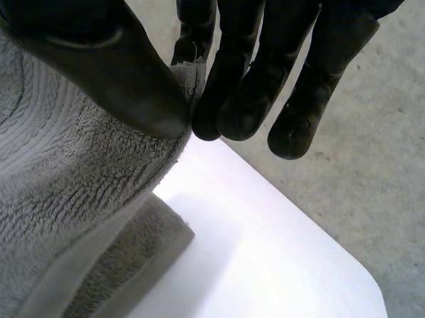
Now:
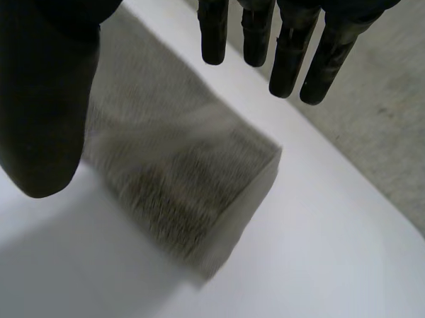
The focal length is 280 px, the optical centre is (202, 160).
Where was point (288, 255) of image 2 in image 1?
out of view
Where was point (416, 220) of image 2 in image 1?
[366, 261]
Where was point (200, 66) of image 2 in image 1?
hidden
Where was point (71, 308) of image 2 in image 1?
out of view
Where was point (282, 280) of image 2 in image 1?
out of view
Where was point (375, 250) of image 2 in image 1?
[310, 309]
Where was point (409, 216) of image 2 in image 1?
[358, 257]
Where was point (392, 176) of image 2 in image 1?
[337, 217]
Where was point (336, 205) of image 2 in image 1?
[269, 262]
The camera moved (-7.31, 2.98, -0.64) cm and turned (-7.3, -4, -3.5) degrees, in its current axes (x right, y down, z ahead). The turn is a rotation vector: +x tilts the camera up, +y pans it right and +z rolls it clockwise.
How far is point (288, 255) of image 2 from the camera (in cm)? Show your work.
Match in image 1: out of view, so can't triangulate
Estimated depth ≈ 23.8 cm
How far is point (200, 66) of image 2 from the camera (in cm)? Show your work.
Match in image 1: hidden, so can't triangulate
Estimated depth ≈ 45.0 cm
